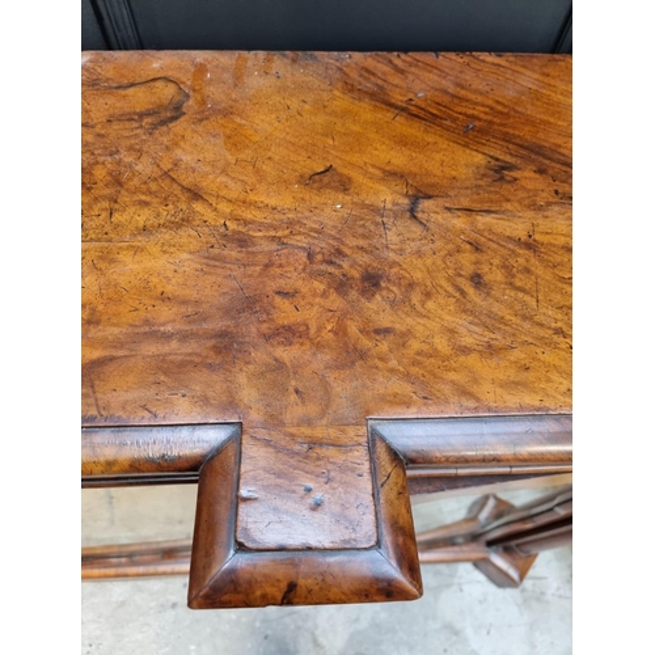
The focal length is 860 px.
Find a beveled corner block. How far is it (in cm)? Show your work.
Pixel: (301, 565)
Edge pixels: (194, 546), (414, 541)
Apparent span = √((414 − 194)² + (546 − 541)²) = 220 px
Physical span ≈ 15.2 cm
Distance = focal length × physical span ÷ apparent span = 860 × 15.2 ÷ 220 = 59.4 cm
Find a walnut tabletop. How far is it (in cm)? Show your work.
Pixel: (322, 299)
Edge pixels: (240, 605), (385, 55)
Apparent span = √((385 − 240)² + (605 − 55)²) = 569 px
Physical span ≈ 45.2 cm
Distance = focal length × physical span ÷ apparent span = 860 × 45.2 ÷ 569 = 68.3 cm
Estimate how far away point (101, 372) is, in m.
0.652
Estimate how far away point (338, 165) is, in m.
0.730
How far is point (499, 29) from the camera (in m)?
0.849
